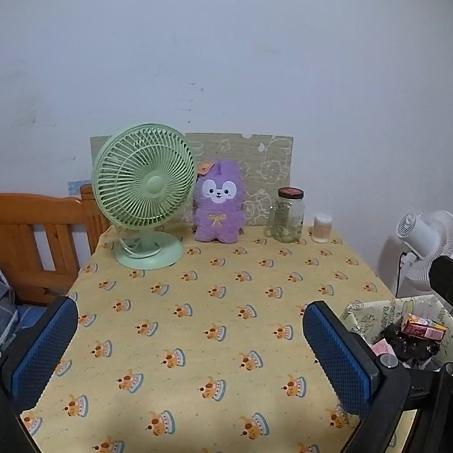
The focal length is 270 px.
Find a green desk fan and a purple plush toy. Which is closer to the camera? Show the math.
Green desk fan: at (145, 168), depth ≈ 49.7 cm
Purple plush toy: at (218, 194), depth ≈ 71.3 cm
Comparison: 49.7 < 71.3
Answer: green desk fan
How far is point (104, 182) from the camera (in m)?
0.482
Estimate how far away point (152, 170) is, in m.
0.503
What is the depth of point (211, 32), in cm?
62.3
